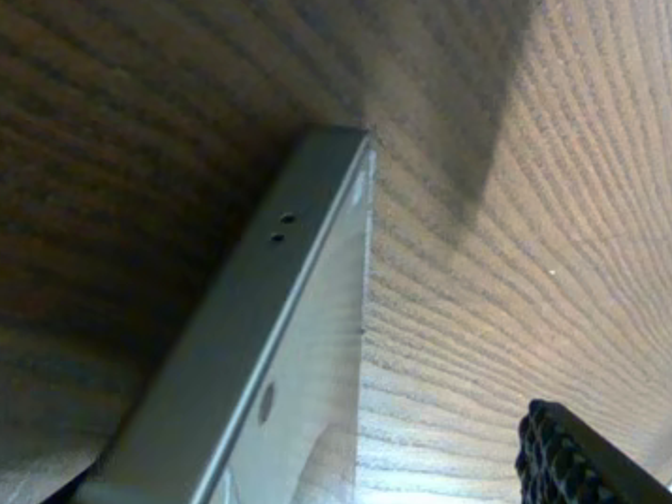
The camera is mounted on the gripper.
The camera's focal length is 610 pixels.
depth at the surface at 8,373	7.3 centimeters
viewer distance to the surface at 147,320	8.1 centimeters
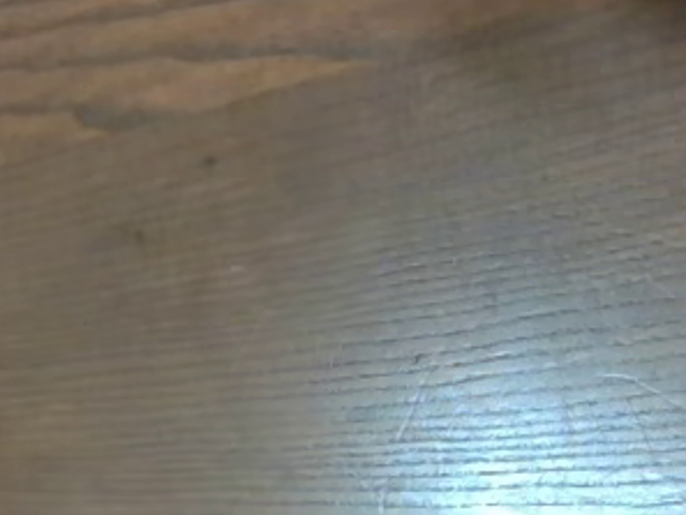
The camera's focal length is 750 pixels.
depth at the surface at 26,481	29.2 centimeters
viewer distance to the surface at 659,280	20.0 centimeters
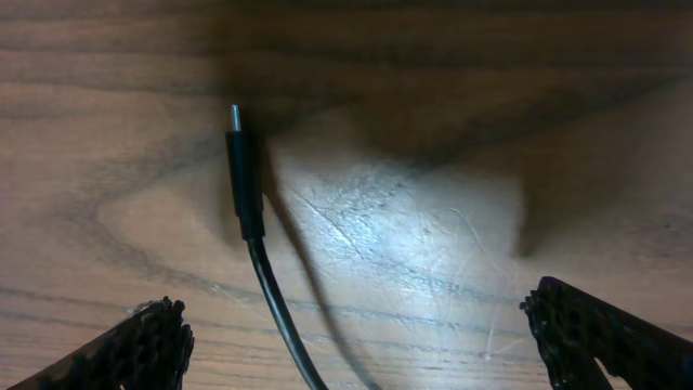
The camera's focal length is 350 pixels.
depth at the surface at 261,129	9.9 centimeters
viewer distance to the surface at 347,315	12.3 centimeters
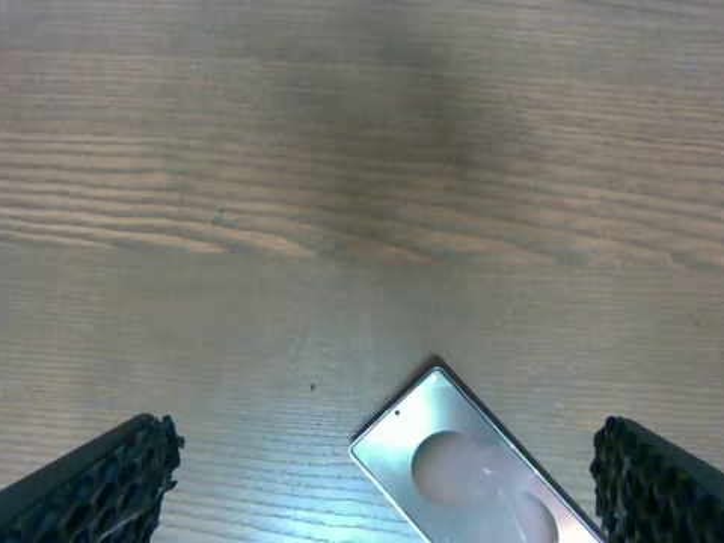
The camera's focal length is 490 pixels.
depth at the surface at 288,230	33.6 centimeters
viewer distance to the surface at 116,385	32.4 centimeters
